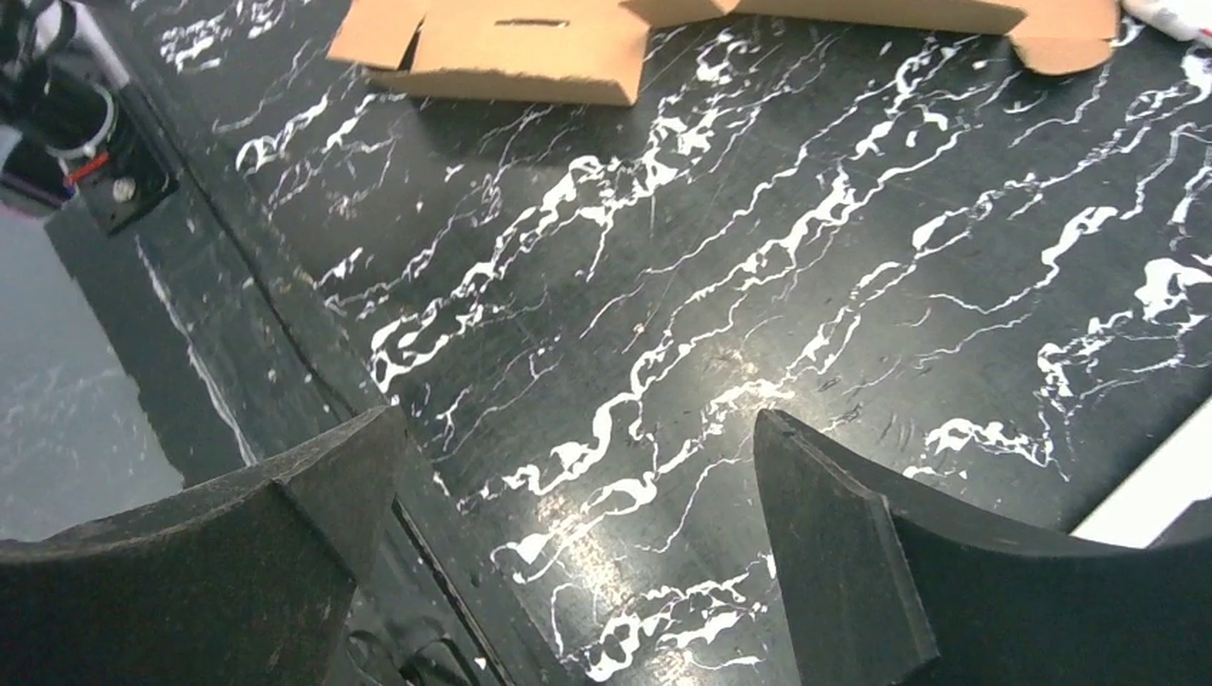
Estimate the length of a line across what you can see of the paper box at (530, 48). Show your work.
Real size ≈ 23.5 cm
Opposite edges: (334, 40), (644, 54)
Size in the image = √((644 − 334)² + (54 − 40)²) = 310 px
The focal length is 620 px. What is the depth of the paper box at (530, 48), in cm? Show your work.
Distance from the camera = focal length × real size ÷ size in the image = 620 × 23.5 ÷ 310 = 47.0 cm
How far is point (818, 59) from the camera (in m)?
0.421
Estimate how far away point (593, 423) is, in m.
0.393
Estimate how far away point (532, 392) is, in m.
0.405
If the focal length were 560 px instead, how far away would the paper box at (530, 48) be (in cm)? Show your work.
Distance from the camera = focal length × real size ÷ size in the image = 560 × 23.5 ÷ 310 = 42.5 cm
